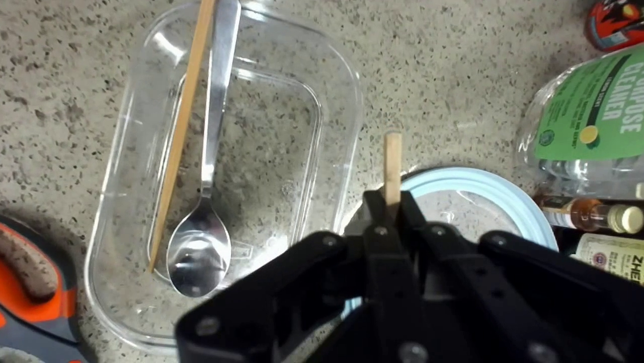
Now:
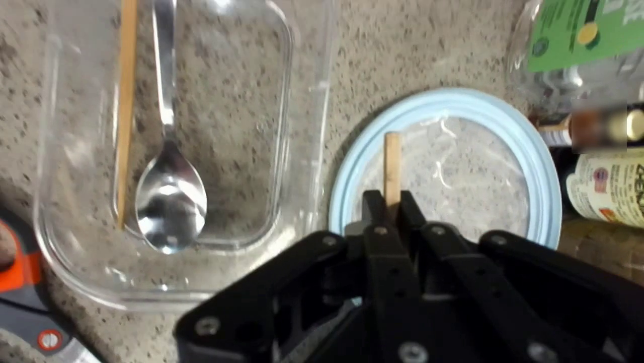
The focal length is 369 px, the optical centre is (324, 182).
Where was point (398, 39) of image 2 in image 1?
[416, 119]
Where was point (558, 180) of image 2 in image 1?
hidden
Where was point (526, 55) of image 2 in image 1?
[533, 140]
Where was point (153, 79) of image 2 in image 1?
[196, 142]
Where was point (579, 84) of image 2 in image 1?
[579, 177]
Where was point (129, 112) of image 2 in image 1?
[174, 173]
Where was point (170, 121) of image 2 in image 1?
[208, 177]
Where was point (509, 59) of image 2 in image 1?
[518, 141]
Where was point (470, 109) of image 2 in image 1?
[478, 186]
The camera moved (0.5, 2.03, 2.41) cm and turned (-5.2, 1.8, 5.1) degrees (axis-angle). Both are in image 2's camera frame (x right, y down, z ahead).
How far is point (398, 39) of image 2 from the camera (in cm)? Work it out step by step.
In image 1: (416, 119)
Lens distortion: small
Corrected for the turn = (416, 119) rotated by (5.2, -1.8, -5.1) degrees = (398, 77)
Shift in y = 77 − 39 = 38 px
Pixels from centre = 77 − 182 = -105 px
Depth = (focal length × move down − pixels from centre × move ahead) ÷ shift = (369 × 2.03 − (-105) × 2.41) ÷ 38 = (749.07 − (-253.05)) ÷ 38 = 1002.12 ÷ 38 = 26.4 cm
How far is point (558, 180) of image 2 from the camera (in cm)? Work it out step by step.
In image 1: hidden, so can't triangulate
Estimated depth ≈ 29.5 cm
